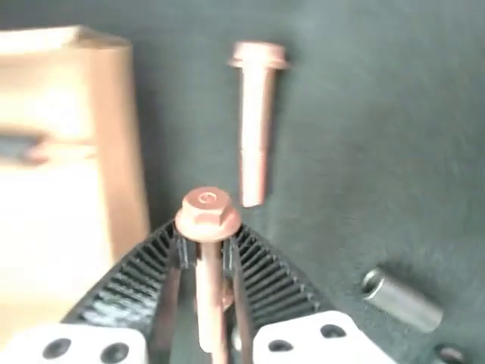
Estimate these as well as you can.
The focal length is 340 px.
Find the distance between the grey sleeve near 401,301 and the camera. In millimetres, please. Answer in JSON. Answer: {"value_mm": 169}
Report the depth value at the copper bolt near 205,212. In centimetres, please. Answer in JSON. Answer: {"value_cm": 11.2}
